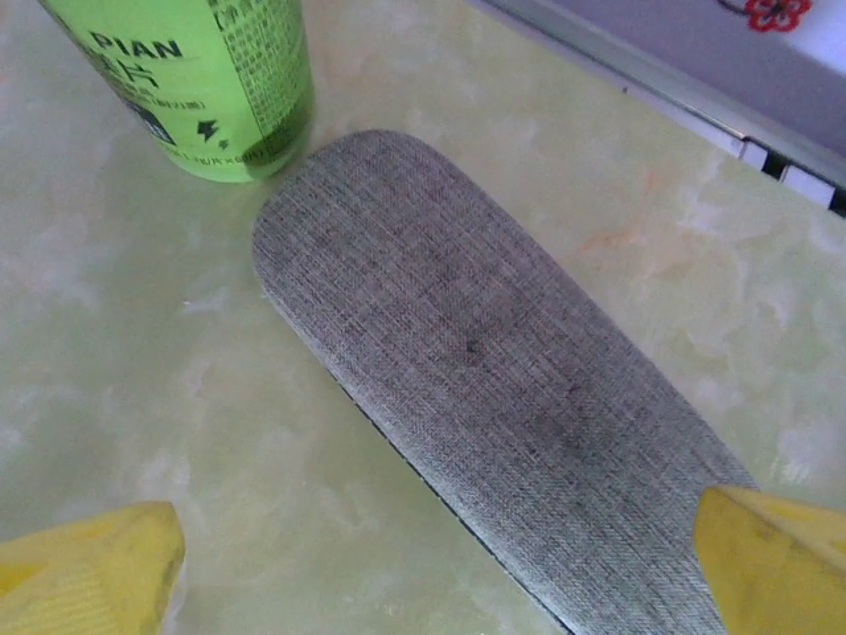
Which of the gripper's sides, right or left, faces the bright green bottle at <218, 80> from the wrist camera's view?
(1) right (2) left
Answer: 2
Someone directly behind the camera, looking where it looks, wants to face the bright green bottle at <218, 80>. Should they turn left or right?
(1) left (2) right
Answer: 1
